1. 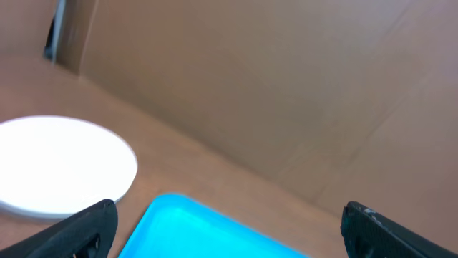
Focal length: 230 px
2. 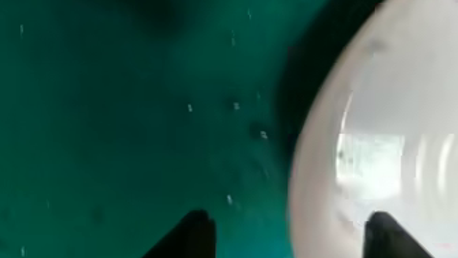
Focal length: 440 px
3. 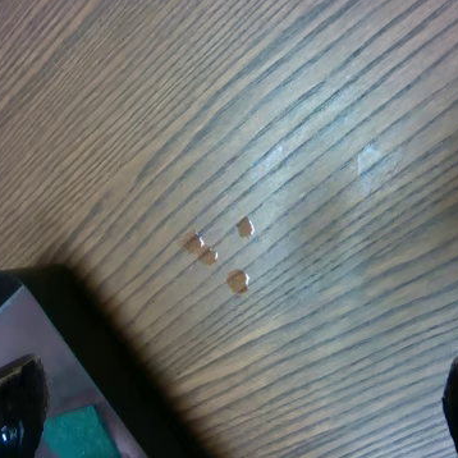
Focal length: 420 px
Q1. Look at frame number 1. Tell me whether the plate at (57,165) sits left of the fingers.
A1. Yep

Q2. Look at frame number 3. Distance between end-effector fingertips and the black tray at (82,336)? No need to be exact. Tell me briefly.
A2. roughly 18 cm

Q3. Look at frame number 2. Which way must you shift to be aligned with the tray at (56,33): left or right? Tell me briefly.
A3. Easy: left.

